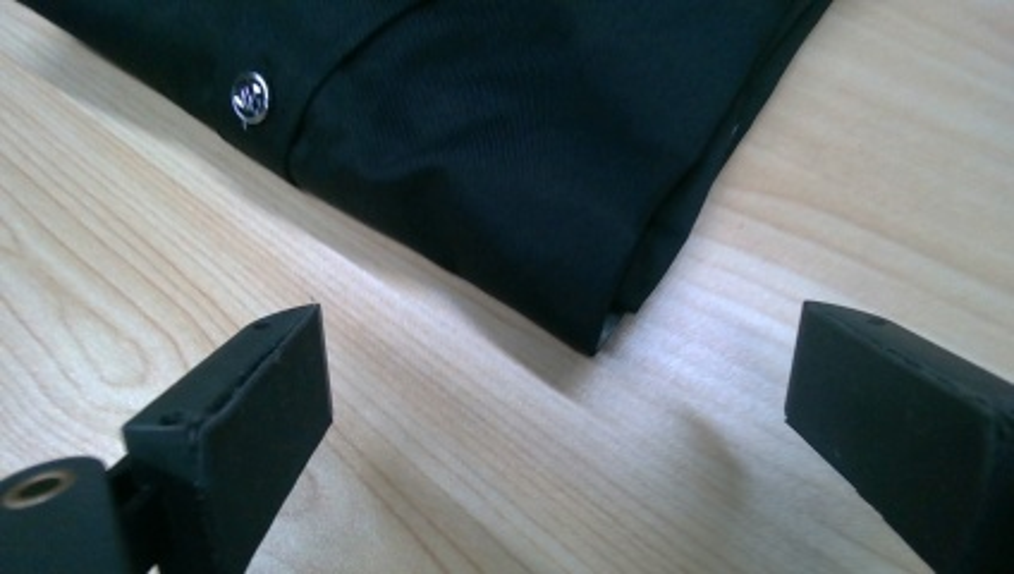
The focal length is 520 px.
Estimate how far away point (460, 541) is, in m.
0.103
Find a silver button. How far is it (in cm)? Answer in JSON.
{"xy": [249, 96], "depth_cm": 12.2}
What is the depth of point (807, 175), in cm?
14.4
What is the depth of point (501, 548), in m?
0.102
